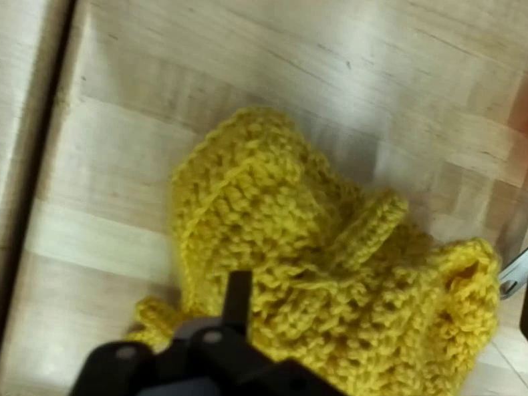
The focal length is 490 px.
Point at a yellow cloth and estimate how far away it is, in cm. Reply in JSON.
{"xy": [375, 301], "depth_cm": 19.1}
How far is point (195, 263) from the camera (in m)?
0.202
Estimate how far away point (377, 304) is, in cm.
19.0
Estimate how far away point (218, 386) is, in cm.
10.6
